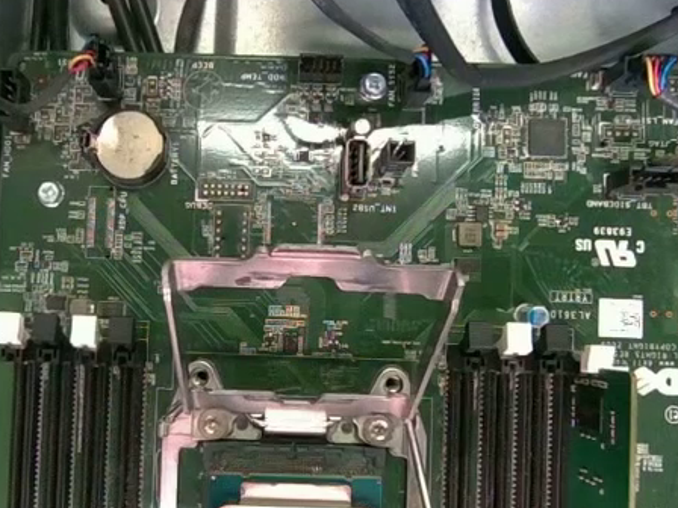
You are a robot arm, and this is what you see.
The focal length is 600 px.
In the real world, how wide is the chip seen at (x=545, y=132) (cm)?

1.2 centimetres

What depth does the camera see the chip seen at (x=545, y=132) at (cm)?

17.7 centimetres

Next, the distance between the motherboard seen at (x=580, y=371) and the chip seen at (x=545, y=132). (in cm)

7.1 centimetres

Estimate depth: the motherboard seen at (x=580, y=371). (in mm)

163 millimetres

